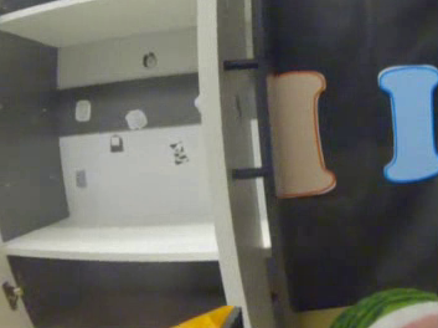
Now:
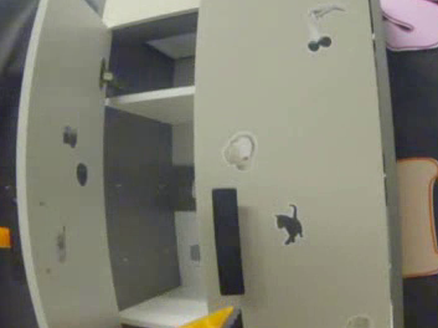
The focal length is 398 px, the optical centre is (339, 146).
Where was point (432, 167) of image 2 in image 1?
[317, 81]
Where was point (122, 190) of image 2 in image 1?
[4, 112]
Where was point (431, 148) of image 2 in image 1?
[315, 62]
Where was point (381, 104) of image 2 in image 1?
[249, 3]
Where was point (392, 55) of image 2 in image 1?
out of view
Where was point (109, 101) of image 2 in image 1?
out of view
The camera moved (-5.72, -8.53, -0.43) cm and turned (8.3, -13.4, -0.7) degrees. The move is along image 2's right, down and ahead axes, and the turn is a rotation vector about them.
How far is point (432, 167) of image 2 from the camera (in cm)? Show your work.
In image 1: (317, 81)
Lens distortion: too large to triangulate
Depth by eye: about 91.5 cm
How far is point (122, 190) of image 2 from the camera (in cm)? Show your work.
In image 1: (4, 112)
Lens distortion: too large to triangulate
Depth by eye: about 67.7 cm
